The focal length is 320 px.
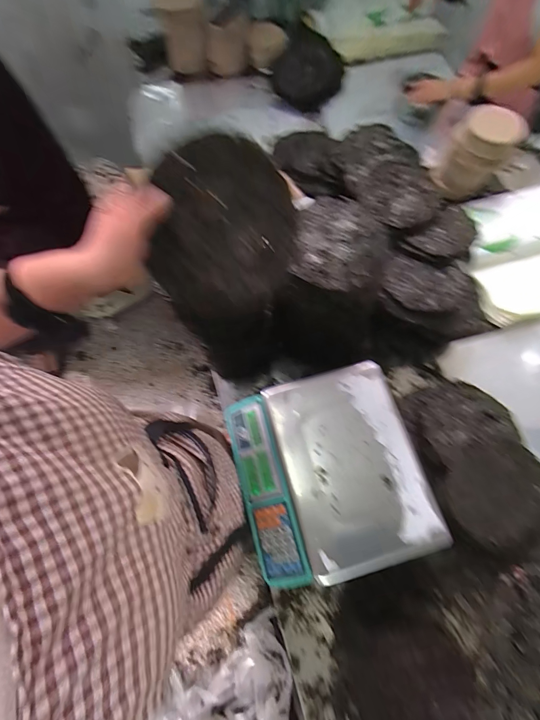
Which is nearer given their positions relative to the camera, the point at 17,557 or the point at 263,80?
the point at 17,557

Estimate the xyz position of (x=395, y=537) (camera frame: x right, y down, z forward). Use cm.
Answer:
(20.5, 29.1, 51.8)

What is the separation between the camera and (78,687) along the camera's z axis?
0.158 metres

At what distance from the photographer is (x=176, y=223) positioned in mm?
376

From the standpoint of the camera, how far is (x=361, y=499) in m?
0.539

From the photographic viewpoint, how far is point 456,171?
3.006ft

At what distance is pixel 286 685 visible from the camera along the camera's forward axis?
3.248ft

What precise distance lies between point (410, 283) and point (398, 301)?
0.068 metres

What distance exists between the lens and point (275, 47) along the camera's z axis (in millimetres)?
1073

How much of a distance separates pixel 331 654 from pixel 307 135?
1.373m

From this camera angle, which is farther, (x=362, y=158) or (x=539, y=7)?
(x=539, y=7)

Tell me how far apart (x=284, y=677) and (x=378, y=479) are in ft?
3.082

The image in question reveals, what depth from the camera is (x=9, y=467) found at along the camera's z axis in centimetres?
18.2

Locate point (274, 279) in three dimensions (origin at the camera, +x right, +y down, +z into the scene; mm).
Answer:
(6, -98, 395)

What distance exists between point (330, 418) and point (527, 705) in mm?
390

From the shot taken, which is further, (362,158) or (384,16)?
(384,16)

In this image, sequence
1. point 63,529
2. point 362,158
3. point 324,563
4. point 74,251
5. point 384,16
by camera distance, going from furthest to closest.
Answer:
point 384,16 → point 362,158 → point 324,563 → point 74,251 → point 63,529

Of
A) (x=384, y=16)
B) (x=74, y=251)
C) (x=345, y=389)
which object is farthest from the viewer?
(x=384, y=16)

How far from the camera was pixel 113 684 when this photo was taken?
17.1 centimetres

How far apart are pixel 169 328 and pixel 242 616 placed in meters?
1.173

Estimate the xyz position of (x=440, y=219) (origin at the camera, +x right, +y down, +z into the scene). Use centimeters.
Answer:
(41.8, -34.2, 80.1)

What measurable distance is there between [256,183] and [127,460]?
1.031 feet

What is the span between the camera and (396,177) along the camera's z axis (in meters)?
0.832
